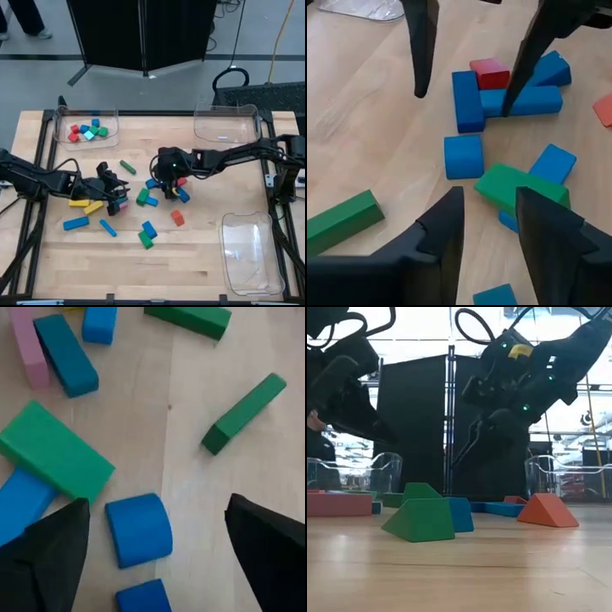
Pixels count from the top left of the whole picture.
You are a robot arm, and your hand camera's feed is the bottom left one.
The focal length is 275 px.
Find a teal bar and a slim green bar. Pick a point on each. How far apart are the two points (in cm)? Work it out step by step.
Teal bar: at (65, 355), depth: about 19.7 cm
Slim green bar: at (245, 412), depth: about 18.5 cm
Gap across the image: about 13.3 cm
Depth gap = 19.7 - 18.5 = 1.2 cm
Total distance = sqrt(gap across the image^2 + depth gap^2) = sqrt(13.3^2 + 1.2^2) = 13.4 cm
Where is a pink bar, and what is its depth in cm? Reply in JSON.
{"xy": [29, 345], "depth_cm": 18.4}
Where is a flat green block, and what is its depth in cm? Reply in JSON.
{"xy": [55, 451], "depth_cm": 14.8}
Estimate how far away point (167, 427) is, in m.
0.20
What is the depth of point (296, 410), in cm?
22.5
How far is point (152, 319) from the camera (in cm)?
24.9
